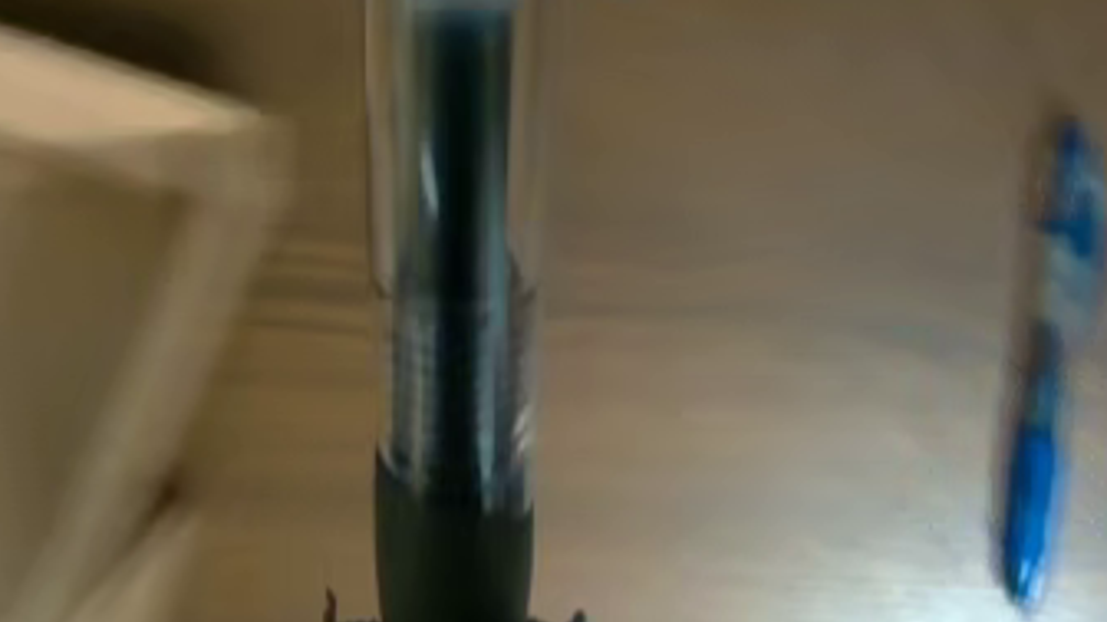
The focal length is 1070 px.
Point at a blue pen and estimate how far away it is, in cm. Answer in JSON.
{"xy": [1075, 208], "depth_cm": 30.6}
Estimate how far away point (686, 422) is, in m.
0.327
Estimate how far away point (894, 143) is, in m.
0.307
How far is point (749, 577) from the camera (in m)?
0.334
